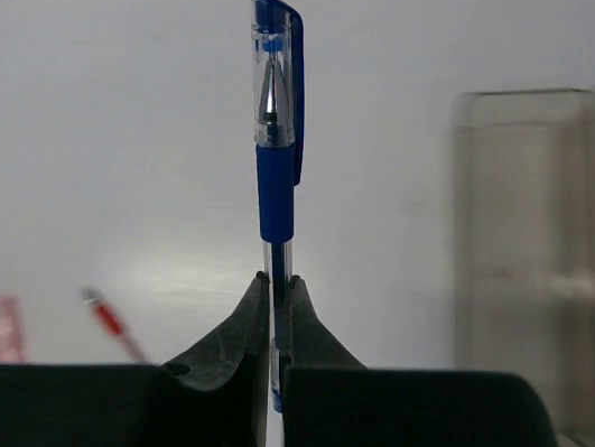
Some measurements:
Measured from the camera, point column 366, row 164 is 35 centimetres away.
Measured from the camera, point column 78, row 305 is 38 centimetres away.
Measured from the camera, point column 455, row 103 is 35 centimetres away.
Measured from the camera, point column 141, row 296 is 37 centimetres away.
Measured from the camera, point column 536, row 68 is 34 centimetres away.
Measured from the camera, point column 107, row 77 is 40 centimetres away.
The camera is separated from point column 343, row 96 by 36 centimetres.
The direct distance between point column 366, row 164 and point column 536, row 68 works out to 15 centimetres.
